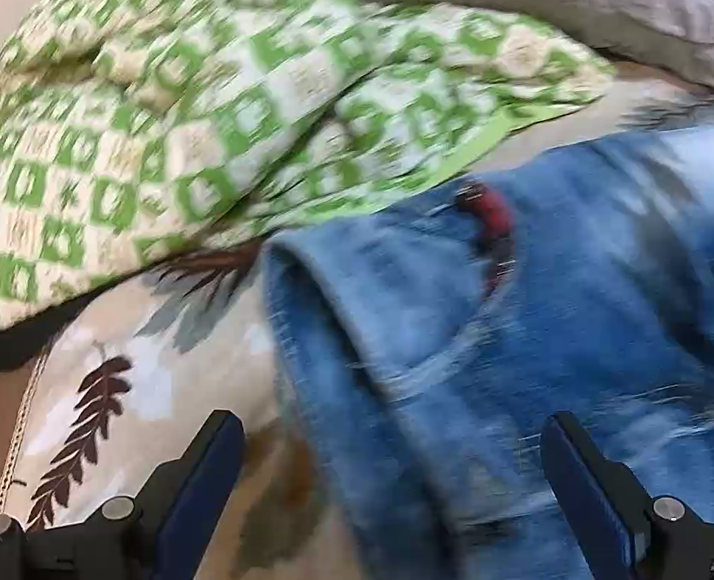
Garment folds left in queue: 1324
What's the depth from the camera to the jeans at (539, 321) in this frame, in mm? Around 207 mm.
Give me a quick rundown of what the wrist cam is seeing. A piece of blue denim clothing lies on a beige cloth with a leaf print, with a bunched-up green and cream checked cloth behind it. Two dark gripper fingers reach in from the bottom corners, and part of a greyish cloth shows at the top right. The denim looks a bit blurred.
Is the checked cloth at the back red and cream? No, it's green and cream.
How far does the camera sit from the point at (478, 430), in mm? Around 183 mm.
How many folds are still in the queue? There are 1324 garment folds left in the queue.
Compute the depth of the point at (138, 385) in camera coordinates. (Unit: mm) Around 290 mm.
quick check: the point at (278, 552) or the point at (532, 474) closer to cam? The point at (532, 474).
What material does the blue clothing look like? Denim.
